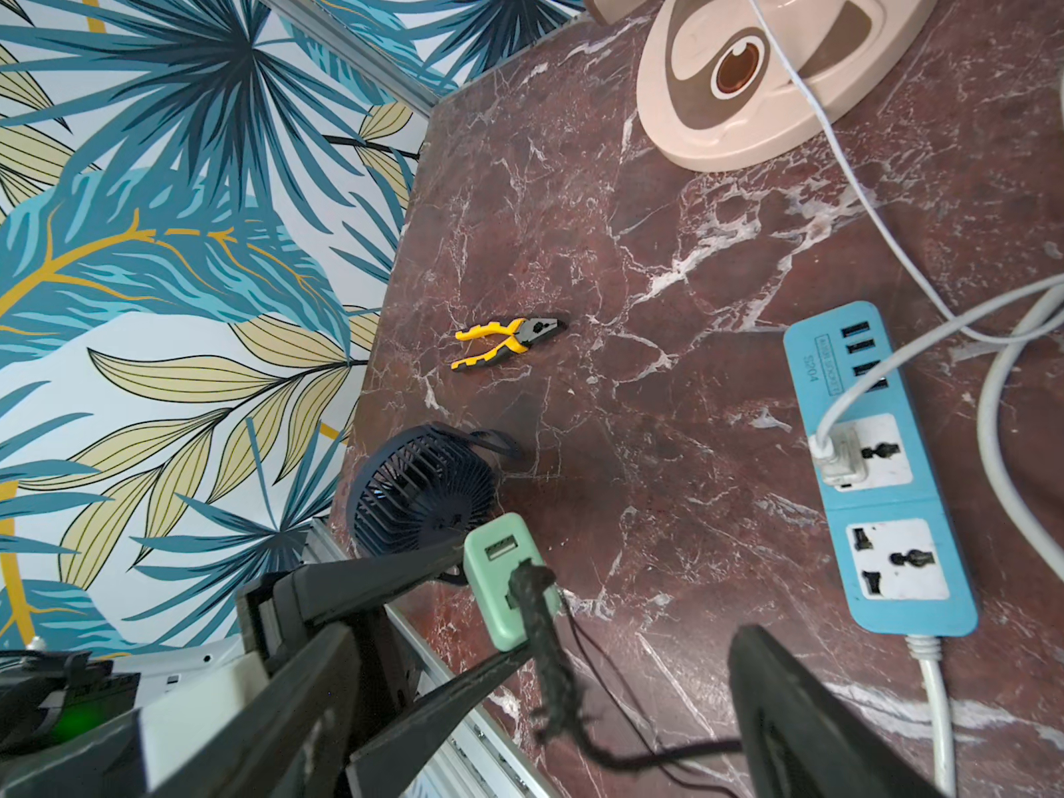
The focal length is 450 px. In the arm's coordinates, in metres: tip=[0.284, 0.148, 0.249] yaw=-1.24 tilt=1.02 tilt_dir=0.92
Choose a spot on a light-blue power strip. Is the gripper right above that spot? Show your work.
Light-blue power strip: pixel (879, 475)
Spot straight below the gripper: (819, 591)
Offset right in the picture ≈ 0.044 m
Offset up in the picture ≈ 0.055 m
Picture right, in the arm's axes = (cos(yaw), sin(yaw)) = (cos(-1.24), sin(-1.24)) = (0.325, -0.946)
Picture up, in the arm's axes = (-sin(yaw), cos(yaw)) = (0.946, 0.325)
Move = offset right × picture right + offset up × picture up = 0.044 × (0.325, -0.946) + 0.055 × (0.946, 0.325) = (0.066, -0.024) m
Target = tip + move = (0.284, 0.148) + (0.066, -0.024) = (0.350, 0.124) m
Length of the move = √(0.066² + (-0.024)²) = 0.070 m
Lined up (within 0.02 m)? 0.070 ≥ 0.02, so no
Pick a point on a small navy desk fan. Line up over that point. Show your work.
Small navy desk fan: pixel (423, 488)
Spot straight below the gripper: (819, 591)
Offset right in the picture ≈ -0.275 m
Offset up in the picture ≈ 0.070 m
Picture right, in the arm's axes = (cos(yaw), sin(yaw)) = (cos(-1.24), sin(-1.24)) = (0.325, -0.946)
Picture up, in the arm's axes = (-sin(yaw), cos(yaw)) = (0.946, 0.325)
Move = offset right × picture right + offset up × picture up = -0.275 × (0.325, -0.946) + 0.070 × (0.946, 0.325) = (-0.023, 0.283) m
Target = tip + move = (0.284, 0.148) + (-0.023, 0.283) = (0.261, 0.431) m
Length of the move = √((-0.023)² + 0.283²) = 0.284 m
Already lined up (within 0.02 m)? 0.284 ≥ 0.02, so no
